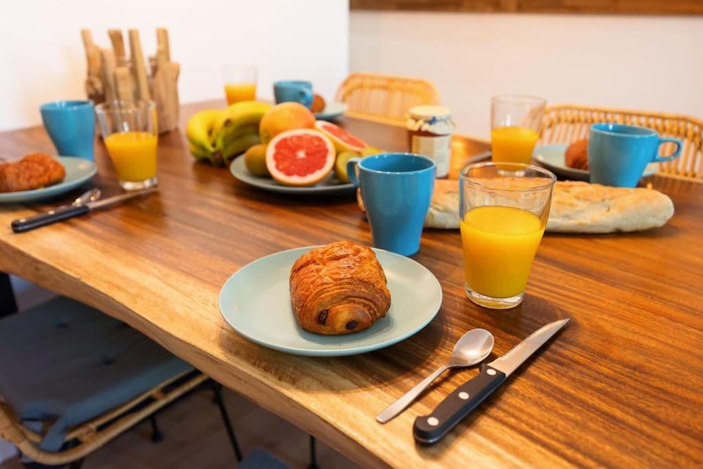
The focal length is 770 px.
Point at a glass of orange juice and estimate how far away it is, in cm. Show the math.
Location: (501, 229)
Opposite edges: (491, 307), (509, 163)
Span in pixels = sqrt((509 - 491)**2 + (307 - 163)**2) = 145 px
Real span ~ 14.1 cm
Distance from the camera = focal length * real span / span in pixels = 770 * 14.1 / 145 = 74.9 cm
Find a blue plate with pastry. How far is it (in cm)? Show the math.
Location: (331, 300)
Opposite edges: (220, 302), (441, 296)
Span in pixels = sqrt((441 - 220)**2 + (302 - 296)**2) = 221 px
Real span ~ 19.9 cm
Distance from the camera = focal length * real span / span in pixels = 770 * 19.9 / 221 = 69.3 cm
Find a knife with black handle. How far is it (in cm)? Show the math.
Location: (478, 386)
Opposite edges: (415, 439), (567, 319)
Span in pixels = sqrt((567 - 415)**2 + (439 - 319)**2) = 194 px
Real span ~ 15.3 cm
Distance from the camera = focal length * real span / span in pixels = 770 * 15.3 / 194 = 60.7 cm
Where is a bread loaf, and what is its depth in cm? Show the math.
Location: (573, 209)
Opposite edges: (432, 207), (672, 209)
Span in pixels = sqrt((672 - 432)**2 + (209 - 207)**2) = 240 px
Real span ~ 28.4 cm
Distance from the camera = focal length * real span / span in pixels = 770 * 28.4 / 240 = 91.1 cm
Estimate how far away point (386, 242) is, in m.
0.86
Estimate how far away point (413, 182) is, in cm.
83.2
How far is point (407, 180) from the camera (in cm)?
82.8
